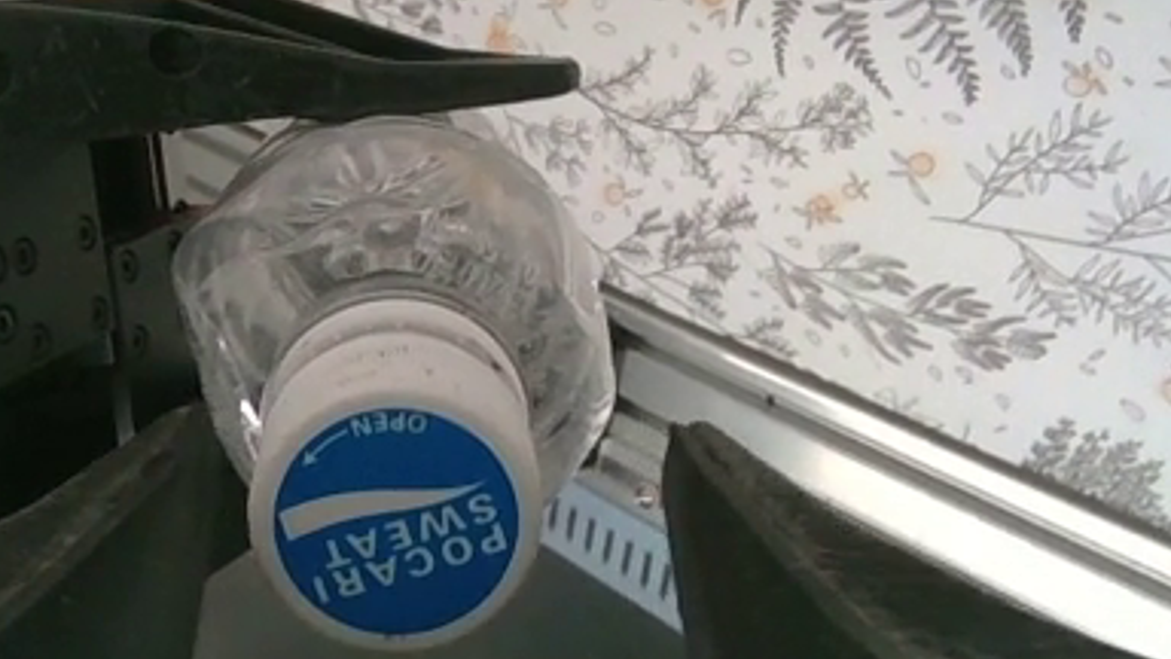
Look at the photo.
The white bottle cap at (394, 489) has a width of 2.8 cm.
